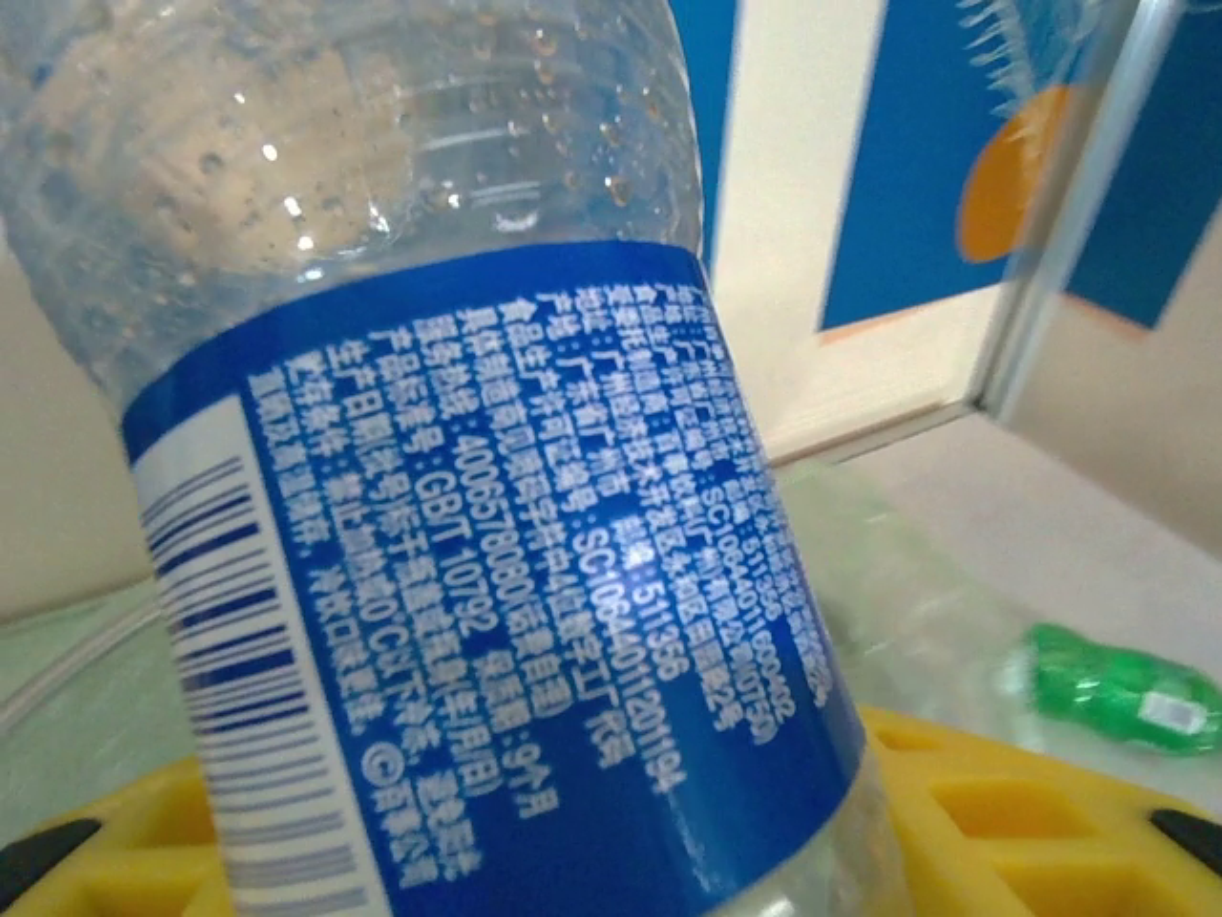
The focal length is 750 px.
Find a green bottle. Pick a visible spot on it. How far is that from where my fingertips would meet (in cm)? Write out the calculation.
Where the fingertips would meet: at (624, 737), depth ≈ 9.4 cm
Green bottle: at (1123, 688), depth ≈ 47.1 cm
Forward = object depth − fingertip depth = 47.1 − 9.4 = 37.7 cm
Right of the fingertips ≈ 32.3 cm
Down from the fingertips ≈ 11.2 cm
Total distance = √(forward² + right² + down²) = √(37.7² + 32.3² + 11.2²) = 50.9 cm
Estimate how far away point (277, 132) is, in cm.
6.4
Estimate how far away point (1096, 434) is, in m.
0.778
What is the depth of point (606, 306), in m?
0.065
